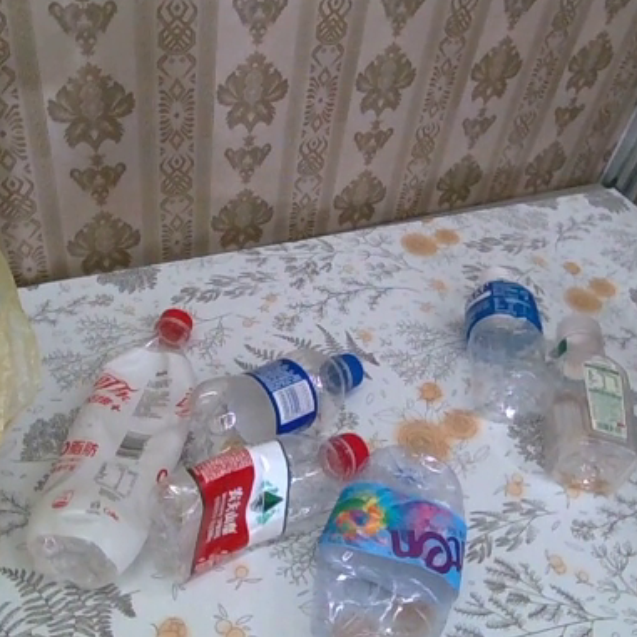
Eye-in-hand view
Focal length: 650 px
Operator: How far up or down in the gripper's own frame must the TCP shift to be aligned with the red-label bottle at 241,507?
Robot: Down: 20.8 cm
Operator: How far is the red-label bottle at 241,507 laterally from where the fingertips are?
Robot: Left: 3.6 cm
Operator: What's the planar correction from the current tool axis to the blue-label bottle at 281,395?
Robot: Left: 1.2 cm / down: 17.7 cm
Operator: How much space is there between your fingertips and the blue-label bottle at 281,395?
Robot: 37.2 cm
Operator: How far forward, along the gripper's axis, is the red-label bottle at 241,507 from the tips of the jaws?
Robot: 24.6 cm
